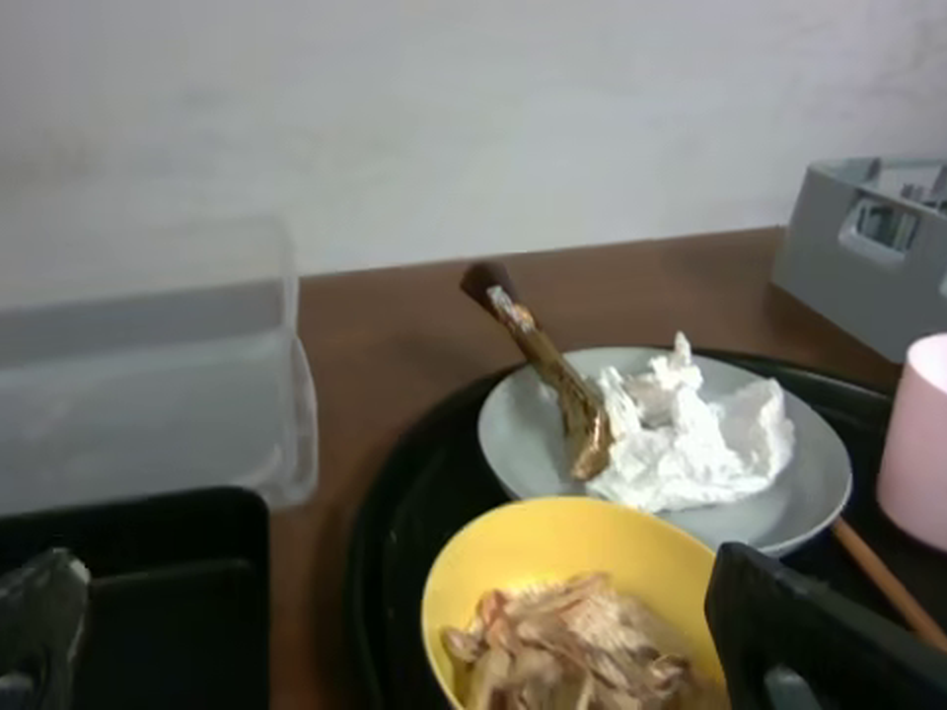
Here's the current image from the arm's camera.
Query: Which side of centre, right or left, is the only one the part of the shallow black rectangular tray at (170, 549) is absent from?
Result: right
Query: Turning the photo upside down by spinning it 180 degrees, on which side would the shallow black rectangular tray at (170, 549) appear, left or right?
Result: right
